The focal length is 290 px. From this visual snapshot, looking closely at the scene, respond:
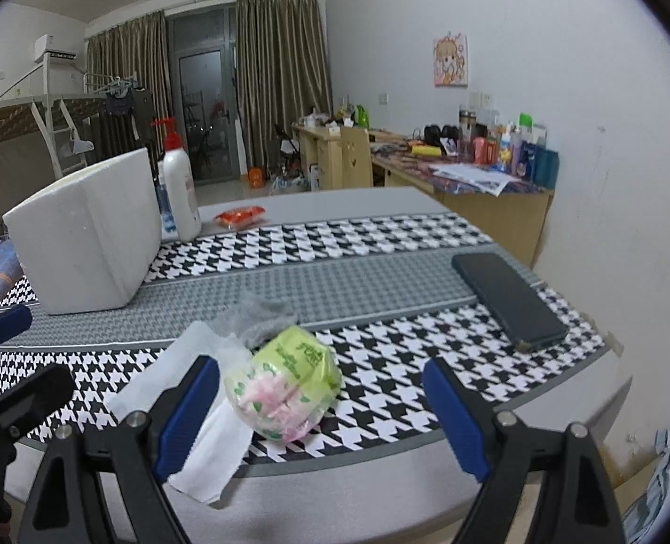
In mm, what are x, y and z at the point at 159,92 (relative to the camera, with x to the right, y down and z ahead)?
(-2188, -2328, 2634)

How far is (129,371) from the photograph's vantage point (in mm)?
197

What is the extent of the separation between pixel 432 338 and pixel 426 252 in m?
0.160

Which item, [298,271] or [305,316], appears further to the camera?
[298,271]

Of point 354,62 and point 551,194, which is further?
point 354,62

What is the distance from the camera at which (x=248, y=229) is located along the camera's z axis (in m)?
0.440

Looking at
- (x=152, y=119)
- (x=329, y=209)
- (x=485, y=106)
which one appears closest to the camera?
(x=329, y=209)

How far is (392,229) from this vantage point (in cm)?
43.4

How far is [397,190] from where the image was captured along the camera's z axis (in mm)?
614

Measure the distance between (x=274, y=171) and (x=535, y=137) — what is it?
9.992 feet

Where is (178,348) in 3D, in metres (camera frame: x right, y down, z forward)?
(-0.129, 0.063, 0.208)

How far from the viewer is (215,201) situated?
2.949 metres

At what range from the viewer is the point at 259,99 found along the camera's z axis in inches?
121.84

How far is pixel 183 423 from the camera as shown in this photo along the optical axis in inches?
2.81

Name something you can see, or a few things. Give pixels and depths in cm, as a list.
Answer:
- crumpled grey cloth (259, 318): 24.4 cm
- white pump bottle (179, 191): 37.0 cm
- dark phone (508, 299): 26.2 cm
- green tissue pack (287, 384): 16.4 cm
- flat white tissue (207, 459): 13.4 cm
- white foam box (85, 238): 21.5 cm

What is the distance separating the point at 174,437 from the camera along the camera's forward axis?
64 millimetres

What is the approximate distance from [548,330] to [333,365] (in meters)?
0.213

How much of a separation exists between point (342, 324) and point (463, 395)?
0.178 metres
